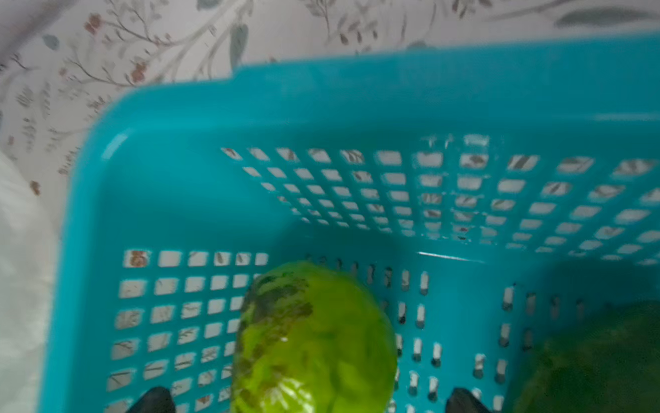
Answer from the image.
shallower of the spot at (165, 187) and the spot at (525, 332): the spot at (165, 187)
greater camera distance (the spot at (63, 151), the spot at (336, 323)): the spot at (63, 151)
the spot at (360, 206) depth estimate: 13.4 cm
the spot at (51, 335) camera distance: 10.3 cm
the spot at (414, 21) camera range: 18.3 cm
